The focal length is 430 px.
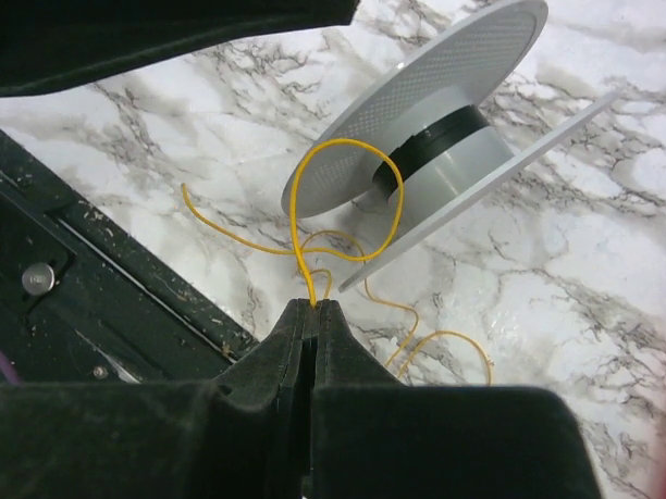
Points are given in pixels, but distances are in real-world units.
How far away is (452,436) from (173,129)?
1.372 ft

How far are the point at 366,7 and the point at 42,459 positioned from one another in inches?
17.70

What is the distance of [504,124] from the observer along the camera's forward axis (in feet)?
1.263

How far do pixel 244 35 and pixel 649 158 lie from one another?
1.357 ft

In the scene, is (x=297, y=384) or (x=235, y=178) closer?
(x=297, y=384)

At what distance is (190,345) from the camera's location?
1.229ft

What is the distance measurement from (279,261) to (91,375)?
0.194 meters

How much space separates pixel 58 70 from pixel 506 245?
14.07 inches

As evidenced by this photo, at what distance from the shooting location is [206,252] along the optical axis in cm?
38.3

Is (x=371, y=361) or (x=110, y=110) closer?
(x=371, y=361)

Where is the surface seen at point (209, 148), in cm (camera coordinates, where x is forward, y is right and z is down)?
(39.4, -11.4, -9.3)

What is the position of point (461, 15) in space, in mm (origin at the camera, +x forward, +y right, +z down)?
(399, 121, -219)

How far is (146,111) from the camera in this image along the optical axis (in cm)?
40.1

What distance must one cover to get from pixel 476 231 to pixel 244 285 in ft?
0.688

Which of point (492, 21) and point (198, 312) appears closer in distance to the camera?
point (492, 21)

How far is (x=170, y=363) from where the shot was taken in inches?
14.68

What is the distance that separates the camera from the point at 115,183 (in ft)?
1.293

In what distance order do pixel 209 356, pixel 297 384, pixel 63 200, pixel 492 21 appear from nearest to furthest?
pixel 297 384 → pixel 492 21 → pixel 209 356 → pixel 63 200

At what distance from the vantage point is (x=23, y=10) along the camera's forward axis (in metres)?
0.077

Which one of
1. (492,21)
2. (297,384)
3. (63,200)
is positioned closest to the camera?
(297,384)

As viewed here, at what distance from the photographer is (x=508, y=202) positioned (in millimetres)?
377

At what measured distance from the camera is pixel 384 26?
40.1cm

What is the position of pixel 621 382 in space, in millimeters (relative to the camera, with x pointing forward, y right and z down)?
(355, 244, 112)
